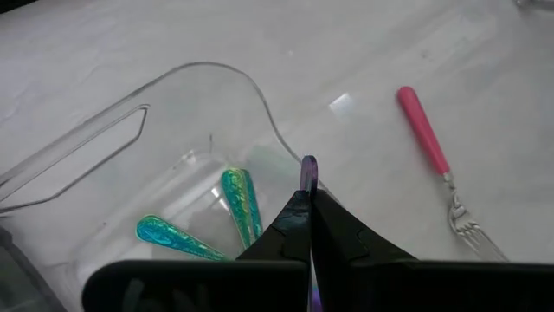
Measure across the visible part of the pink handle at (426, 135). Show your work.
Physical size ≈ 9.5 cm
Opposite edges: (402, 88), (445, 172)
Apparent size = √((445 − 402)² + (172 − 88)²) = 94 px
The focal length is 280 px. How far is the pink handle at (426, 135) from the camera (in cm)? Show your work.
Distance = focal length × physical size ÷ apparent size = 280 × 9.5 ÷ 94 = 28.3 cm
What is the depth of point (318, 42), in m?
0.283
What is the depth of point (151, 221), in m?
0.202
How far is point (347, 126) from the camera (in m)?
0.270
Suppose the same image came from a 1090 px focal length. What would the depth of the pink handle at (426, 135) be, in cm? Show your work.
Distance = focal length × physical size ÷ apparent size = 1090 × 9.5 ÷ 94 = 110.2 cm
